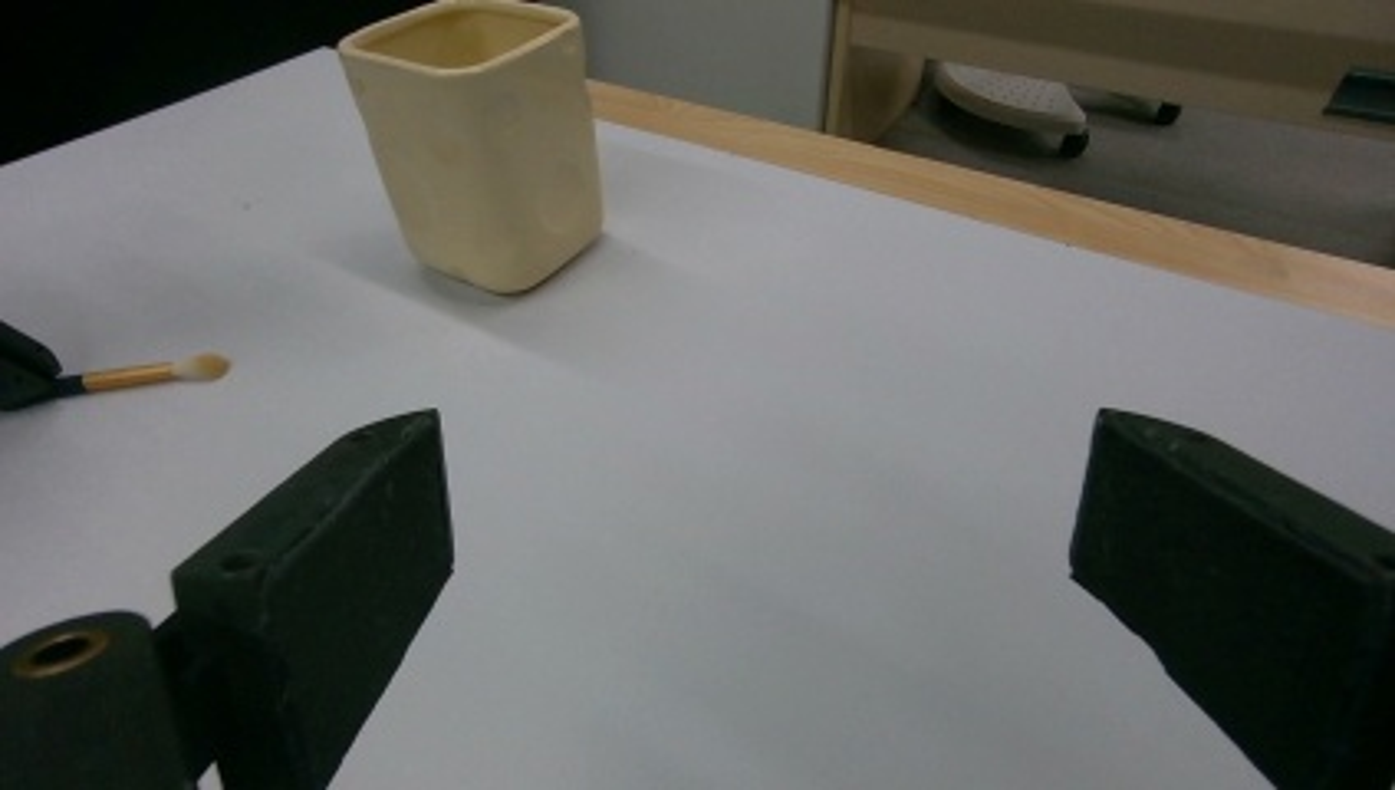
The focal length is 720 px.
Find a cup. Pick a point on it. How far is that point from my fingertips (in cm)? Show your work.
Where the fingertips would meet: at (752, 449), depth ≈ 11.2 cm
Cup: at (514, 143), depth ≈ 29.0 cm
Ahead = object depth - fingertip depth = 29.0 - 11.2 = 17.8 cm
Right of the fingertips ≈ -8.2 cm
Down from the fingertips ≈ -11.1 cm
Distance = √(ahead² + right² + down²) = √(17.8² + (-8.2)² + (-11.1)²) = 22.5 cm
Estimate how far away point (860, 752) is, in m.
0.192
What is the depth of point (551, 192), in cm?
31.7
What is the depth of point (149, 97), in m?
1.183
